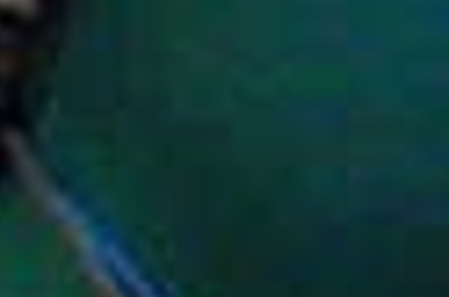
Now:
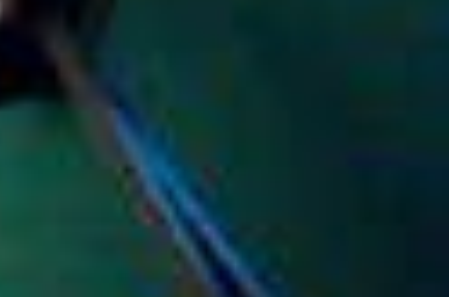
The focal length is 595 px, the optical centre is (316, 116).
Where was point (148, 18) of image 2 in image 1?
[72, 112]
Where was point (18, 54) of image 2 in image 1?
out of view
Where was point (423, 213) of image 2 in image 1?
[304, 266]
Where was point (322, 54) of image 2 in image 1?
[219, 142]
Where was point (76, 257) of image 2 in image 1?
out of view
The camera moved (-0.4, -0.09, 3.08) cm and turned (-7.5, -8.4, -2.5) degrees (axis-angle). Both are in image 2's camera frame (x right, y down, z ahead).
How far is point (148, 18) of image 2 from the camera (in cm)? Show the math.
Same point in image 1: (72, 112)
Lens distortion: too large to triangulate
Estimated depth ≈ 17.8 cm
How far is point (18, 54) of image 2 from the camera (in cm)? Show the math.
Same point in image 1: out of view, so can't triangulate
Estimated depth ≈ 17.5 cm
